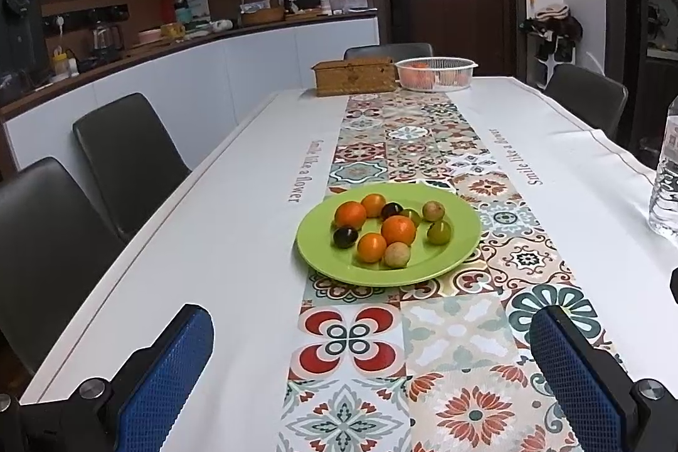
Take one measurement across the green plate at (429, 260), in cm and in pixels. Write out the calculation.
Actual size ≈ 21.8 cm
Edges: (296, 234), (480, 234)
Size in the image = 480 - 296 = 184 px
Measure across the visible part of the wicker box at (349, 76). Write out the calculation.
Actual size ≈ 25.4 cm
Edges: (315, 79), (395, 73)
Size in the image = sqrt((395 - 315)^2 + (79 - 73)^2) = 80 px
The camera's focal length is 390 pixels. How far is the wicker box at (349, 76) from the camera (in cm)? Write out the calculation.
Distance = focal length * actual size / size in the image = 390 * 25.4 / 80 = 123.8 cm
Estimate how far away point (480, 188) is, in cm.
56.8
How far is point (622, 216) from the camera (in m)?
0.464
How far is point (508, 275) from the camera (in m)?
0.390
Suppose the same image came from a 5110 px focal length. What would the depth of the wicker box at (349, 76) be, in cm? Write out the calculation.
Distance = focal length * actual size / size in the image = 5110 * 25.4 / 80 = 1622.4 cm
